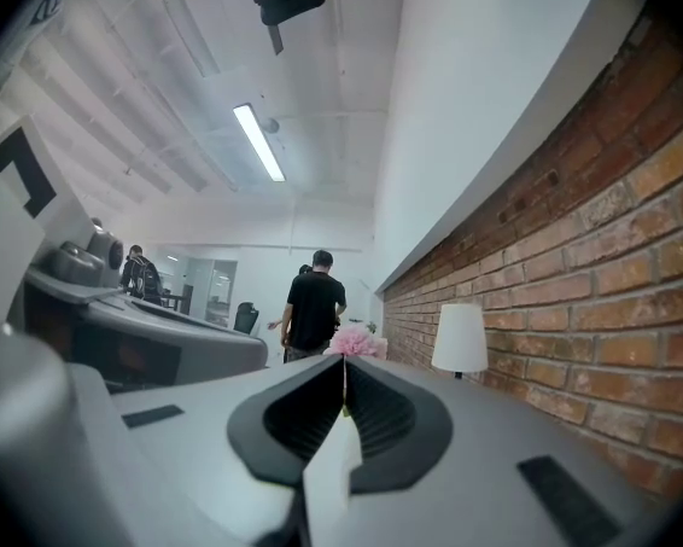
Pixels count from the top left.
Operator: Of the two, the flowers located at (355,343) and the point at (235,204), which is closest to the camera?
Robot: the flowers located at (355,343)
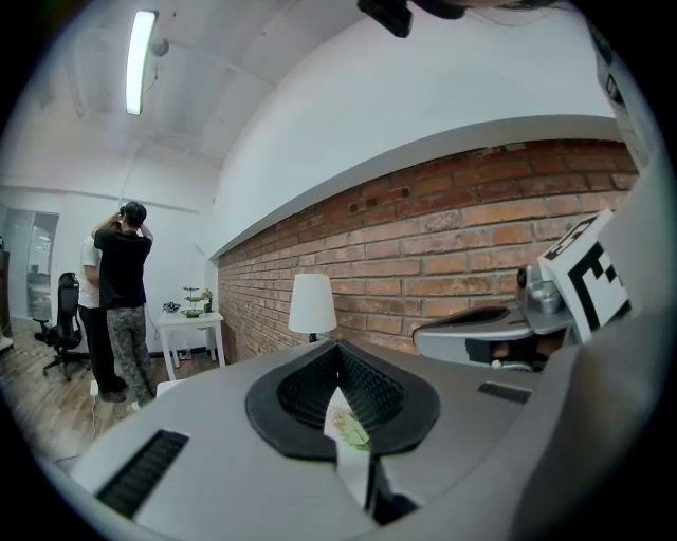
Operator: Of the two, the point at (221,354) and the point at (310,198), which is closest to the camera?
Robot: the point at (310,198)
